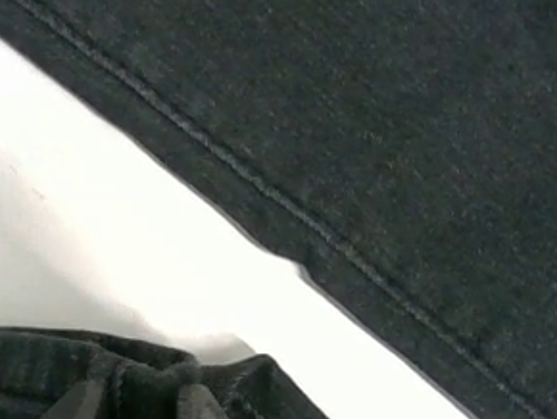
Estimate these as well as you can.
From the camera, how far is pixel (x=285, y=12) in centimetres? Just the number. 18.7
What's the depth to pixel (x=511, y=383) in centimetres? Just the number. 18.0
Report the depth value at pixel (x=242, y=406). Use centimetres. Just the number. 16.6
Find the depth of pixel (x=129, y=93). Use centimetres. Just the number. 18.0
Can you tell how far pixel (x=365, y=106) is from the camera in centimetres? Just the number. 18.5
Pixel (x=358, y=54) is how far from pixel (x=285, y=12) in centimetres? Just the number. 2.0
